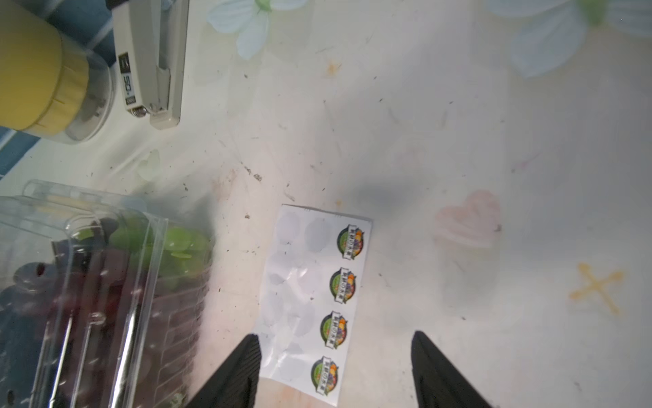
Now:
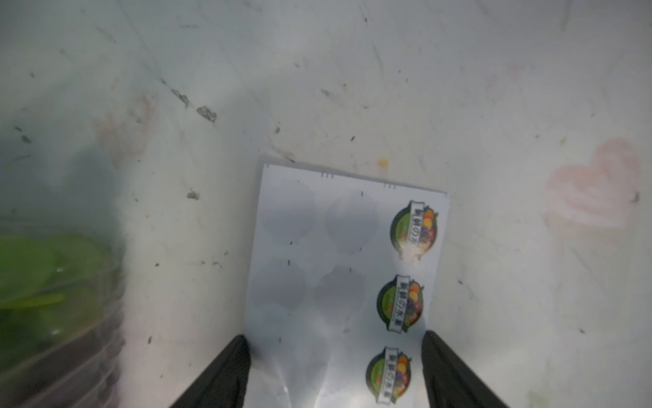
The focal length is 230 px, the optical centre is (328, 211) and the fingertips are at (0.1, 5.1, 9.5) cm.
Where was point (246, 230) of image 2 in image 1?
[268, 235]
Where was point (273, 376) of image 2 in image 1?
[270, 313]
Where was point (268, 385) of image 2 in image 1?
[266, 319]
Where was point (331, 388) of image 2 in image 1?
[300, 331]
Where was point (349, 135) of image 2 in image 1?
[322, 188]
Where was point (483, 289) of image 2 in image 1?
[392, 281]
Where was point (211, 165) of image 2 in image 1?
[256, 202]
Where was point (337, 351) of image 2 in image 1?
[306, 310]
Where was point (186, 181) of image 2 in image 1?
[245, 209]
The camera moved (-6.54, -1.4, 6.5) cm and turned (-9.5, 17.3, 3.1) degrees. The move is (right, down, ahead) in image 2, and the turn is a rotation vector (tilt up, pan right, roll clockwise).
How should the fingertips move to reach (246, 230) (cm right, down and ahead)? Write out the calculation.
Same point in image 1: (268, 235)
Lens distortion: small
With the camera's turn undone = (268, 235) rotated by (9.5, -17.3, -3.1) degrees = (186, 203)
Parallax in x = 186 − 246 = -60 px
Pixels from centre = 186 − 328 = -142 px
Depth = (focal length × move right − pixels from centre × move ahead) / parallax = (230 × (-6.54) − (-142) × 6.5) / (-60) = (-1504.2 − (-923)) / (-60) = -581.2 / (-60) = 9.7 cm
Right of the camera = (x − centre x) × depth / focal length = (246 − 328) × 9.7 / 230 = -3.5 cm
Down from the camera = (y − centre y) × depth / focal length = (230 − 211) × 9.7 / 230 = 0.8 cm
From the fingertips = (right, down, depth) − fingertips = (-3.5, 0.8, 9.7) − (0.1, 5.1, 9.5) = (-3.6, -4.3, 0.2) cm
If I closed now, would that point be between the fingertips? no
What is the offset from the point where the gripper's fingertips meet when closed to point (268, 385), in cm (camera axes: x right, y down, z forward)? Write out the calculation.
Same point in image 1: (266, 319)
Lens distortion: small
With the camera's turn undone = (266, 319) rotated by (9.5, -17.3, -3.1) degrees = (195, 291)
Parallax in y = 291 − 385 = -94 px
Pixels from centre = 291 − 211 = 80 px
Depth = (focal length × move down − pixels from centre × move ahead) / parallax = (230 × (-1.4) − 80 × 6.5) / (-94) = (-322 − 520) / (-94) = -842 / (-94) = 9.0 cm
Right of the camera ≈ -2.4 cm
Down from the camera ≈ 6.3 cm
From the fingertips = (right, down, depth) − fingertips = (-2.4, 6.3, 9.0) − (0.1, 5.1, 9.5) = (-2.5, 1.2, -0.5) cm
If I closed now, would that point be between the fingertips? maybe
